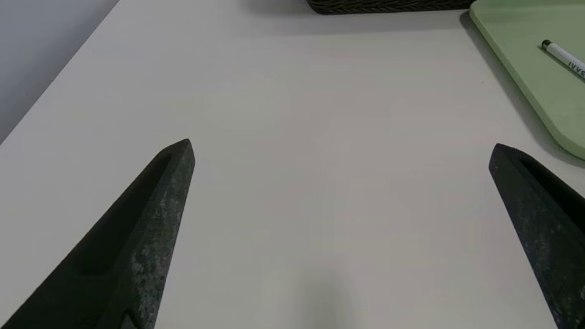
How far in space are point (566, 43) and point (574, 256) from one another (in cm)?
39.0

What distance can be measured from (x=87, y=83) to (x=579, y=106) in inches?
16.97

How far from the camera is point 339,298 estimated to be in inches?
8.29

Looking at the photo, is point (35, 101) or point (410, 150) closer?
point (410, 150)

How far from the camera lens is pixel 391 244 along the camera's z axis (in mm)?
231

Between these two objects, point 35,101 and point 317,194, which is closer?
point 317,194

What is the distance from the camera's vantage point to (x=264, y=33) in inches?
17.15

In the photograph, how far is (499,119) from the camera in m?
0.305

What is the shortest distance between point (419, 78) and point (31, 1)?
1.256ft

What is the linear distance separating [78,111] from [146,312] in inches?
12.54

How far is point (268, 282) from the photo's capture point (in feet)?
0.723

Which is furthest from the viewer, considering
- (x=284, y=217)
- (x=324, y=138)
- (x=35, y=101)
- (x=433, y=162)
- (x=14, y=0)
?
(x=35, y=101)

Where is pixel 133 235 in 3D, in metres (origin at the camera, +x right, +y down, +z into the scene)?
(-0.033, 0.015, 0.084)

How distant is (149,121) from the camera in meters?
0.336

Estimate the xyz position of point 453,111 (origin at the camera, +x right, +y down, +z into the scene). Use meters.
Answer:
(0.130, -0.043, 0.317)

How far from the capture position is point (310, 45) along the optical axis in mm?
408

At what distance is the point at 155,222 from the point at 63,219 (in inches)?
8.26

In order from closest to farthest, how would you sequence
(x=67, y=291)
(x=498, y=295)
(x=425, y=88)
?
1. (x=67, y=291)
2. (x=498, y=295)
3. (x=425, y=88)

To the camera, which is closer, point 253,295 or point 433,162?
point 253,295

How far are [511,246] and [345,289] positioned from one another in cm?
10.1

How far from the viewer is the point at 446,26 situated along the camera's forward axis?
42.1 cm

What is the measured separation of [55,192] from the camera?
0.284 metres

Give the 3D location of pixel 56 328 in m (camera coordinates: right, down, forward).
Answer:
(-0.037, 0.026, 0.065)
